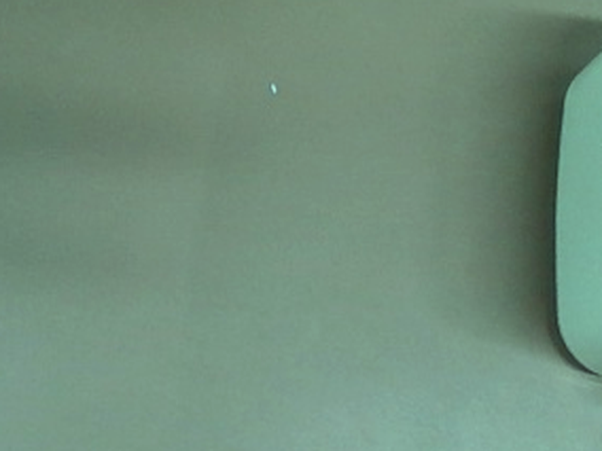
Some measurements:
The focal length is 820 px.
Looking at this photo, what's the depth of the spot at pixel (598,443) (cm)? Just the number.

60.8

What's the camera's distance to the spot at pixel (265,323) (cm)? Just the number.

61.0

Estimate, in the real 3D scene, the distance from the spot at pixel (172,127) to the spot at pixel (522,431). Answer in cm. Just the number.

34.8

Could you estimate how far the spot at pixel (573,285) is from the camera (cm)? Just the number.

57.8

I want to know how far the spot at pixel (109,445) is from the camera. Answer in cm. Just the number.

58.5

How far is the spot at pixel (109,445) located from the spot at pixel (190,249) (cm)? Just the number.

15.4

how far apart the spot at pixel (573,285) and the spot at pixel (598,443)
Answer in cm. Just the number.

12.7

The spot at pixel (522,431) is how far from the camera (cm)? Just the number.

60.6

